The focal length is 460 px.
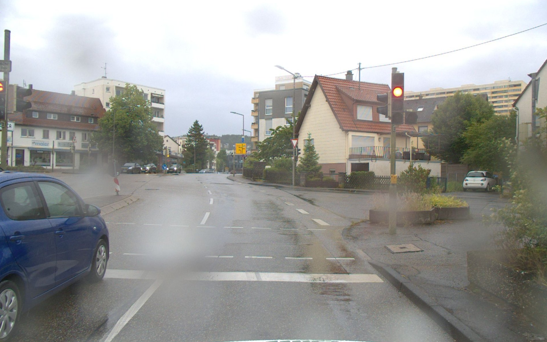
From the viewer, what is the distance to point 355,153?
124 ft

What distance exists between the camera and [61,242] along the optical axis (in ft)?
16.1

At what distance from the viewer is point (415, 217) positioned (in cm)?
1136

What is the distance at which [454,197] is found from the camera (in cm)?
1270

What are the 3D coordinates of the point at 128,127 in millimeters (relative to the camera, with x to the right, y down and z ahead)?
(-23023, -6590, 73993)

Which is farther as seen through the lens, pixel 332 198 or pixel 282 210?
pixel 332 198

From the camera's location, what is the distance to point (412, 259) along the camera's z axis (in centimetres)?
736

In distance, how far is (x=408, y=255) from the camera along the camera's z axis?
25.1ft

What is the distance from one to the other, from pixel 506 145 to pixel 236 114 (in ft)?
205

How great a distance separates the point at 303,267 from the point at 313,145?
30.4 m

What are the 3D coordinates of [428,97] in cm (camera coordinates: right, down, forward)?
(2126, -958, 6328)

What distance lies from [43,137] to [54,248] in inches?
3115

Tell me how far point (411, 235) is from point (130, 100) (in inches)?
2893

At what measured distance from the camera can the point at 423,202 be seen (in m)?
11.8

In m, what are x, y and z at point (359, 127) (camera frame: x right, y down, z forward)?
(7.05, -3.43, 38.06)

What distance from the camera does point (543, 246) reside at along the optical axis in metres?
4.89

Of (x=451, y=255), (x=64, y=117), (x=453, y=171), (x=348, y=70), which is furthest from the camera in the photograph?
(x=64, y=117)

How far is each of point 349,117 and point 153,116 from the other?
49518 mm

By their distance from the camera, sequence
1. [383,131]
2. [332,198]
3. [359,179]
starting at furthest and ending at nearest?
1. [383,131]
2. [359,179]
3. [332,198]

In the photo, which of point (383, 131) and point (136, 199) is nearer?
point (136, 199)

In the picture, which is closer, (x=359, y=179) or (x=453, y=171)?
(x=359, y=179)

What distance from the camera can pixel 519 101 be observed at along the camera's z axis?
2869cm

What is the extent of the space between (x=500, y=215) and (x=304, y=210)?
11153 millimetres
